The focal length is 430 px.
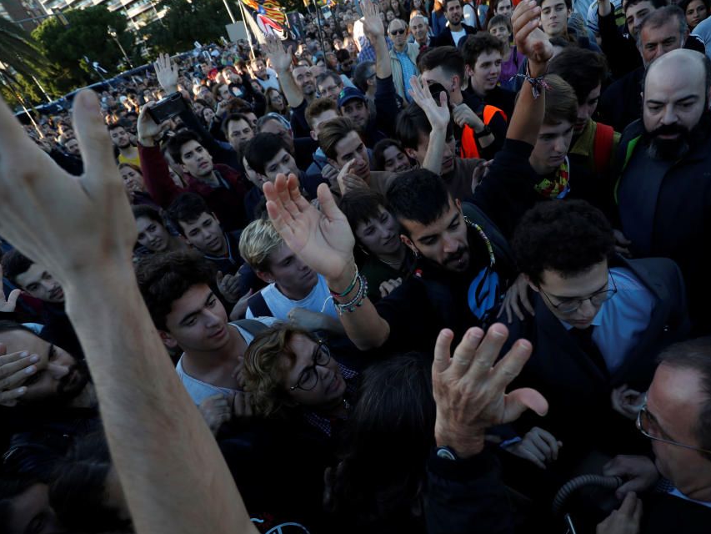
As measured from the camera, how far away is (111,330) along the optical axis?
0.77m

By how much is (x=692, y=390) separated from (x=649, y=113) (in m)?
1.57

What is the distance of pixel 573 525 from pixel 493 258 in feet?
4.08

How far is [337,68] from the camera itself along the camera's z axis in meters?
10.0

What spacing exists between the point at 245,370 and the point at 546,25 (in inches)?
203

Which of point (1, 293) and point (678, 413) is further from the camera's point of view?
point (1, 293)

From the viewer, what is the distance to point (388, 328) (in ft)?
6.90

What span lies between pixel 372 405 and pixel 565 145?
2.07m

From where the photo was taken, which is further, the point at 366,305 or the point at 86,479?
the point at 366,305

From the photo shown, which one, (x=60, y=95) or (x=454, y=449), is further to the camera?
(x=60, y=95)

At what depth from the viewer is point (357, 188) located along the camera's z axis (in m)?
3.11

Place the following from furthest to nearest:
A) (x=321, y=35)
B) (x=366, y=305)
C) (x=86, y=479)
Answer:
(x=321, y=35) > (x=366, y=305) > (x=86, y=479)

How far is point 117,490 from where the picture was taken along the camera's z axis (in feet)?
4.96

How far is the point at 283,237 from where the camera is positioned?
6.24ft

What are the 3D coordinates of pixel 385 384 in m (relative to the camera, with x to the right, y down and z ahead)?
(0.11, 0.41, 1.49)

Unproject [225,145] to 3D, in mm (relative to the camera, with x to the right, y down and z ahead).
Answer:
(-1798, -1684, 6069)

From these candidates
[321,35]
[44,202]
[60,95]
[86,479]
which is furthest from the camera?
[60,95]

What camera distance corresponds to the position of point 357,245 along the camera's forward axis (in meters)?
2.93

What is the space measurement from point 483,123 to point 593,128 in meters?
1.02

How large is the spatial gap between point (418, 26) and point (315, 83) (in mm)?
2165

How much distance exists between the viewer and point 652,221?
7.06 ft

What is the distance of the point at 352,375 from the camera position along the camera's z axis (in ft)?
6.92

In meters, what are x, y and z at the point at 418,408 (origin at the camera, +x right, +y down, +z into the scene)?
(0.21, 0.47, 1.41)
